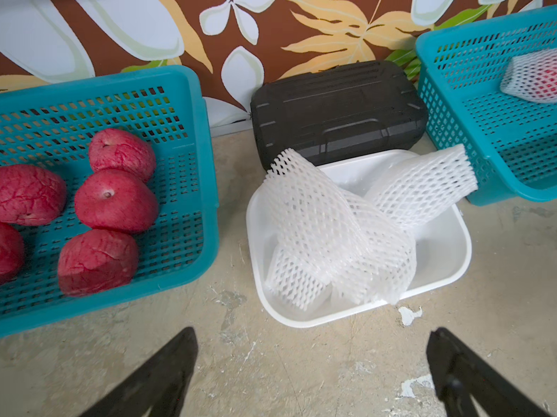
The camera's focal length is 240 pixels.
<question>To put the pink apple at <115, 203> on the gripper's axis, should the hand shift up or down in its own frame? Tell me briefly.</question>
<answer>Move down.</answer>
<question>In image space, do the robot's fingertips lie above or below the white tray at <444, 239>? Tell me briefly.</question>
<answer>In the shot, the robot's fingertips are below the white tray at <444, 239>.</answer>
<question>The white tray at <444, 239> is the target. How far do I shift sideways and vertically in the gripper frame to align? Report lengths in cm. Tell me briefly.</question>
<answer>Move the gripper 16.1 cm right and 7.7 cm down.</answer>
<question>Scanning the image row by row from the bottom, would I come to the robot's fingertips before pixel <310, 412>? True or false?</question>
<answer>False.</answer>
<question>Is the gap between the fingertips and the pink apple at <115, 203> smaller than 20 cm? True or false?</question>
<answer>false</answer>
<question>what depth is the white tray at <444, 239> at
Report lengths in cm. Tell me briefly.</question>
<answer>Estimated at 29.4 cm.</answer>
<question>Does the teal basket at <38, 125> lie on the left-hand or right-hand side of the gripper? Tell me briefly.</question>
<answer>From what I can see, left.</answer>
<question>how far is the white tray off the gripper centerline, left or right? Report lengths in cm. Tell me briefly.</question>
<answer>Around 16.1 cm right.</answer>
